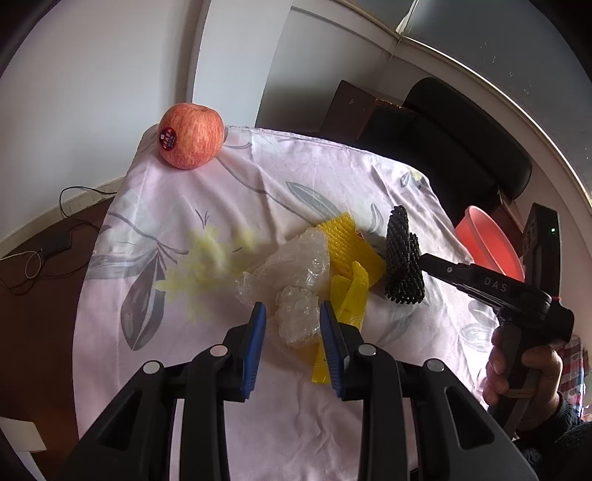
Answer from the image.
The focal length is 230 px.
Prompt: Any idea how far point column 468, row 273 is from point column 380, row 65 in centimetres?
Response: About 163.1 cm

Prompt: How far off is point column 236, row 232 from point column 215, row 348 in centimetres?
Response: About 14.1 cm

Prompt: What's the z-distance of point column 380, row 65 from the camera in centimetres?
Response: About 107.4 cm

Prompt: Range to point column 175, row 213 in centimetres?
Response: About 19.6 cm

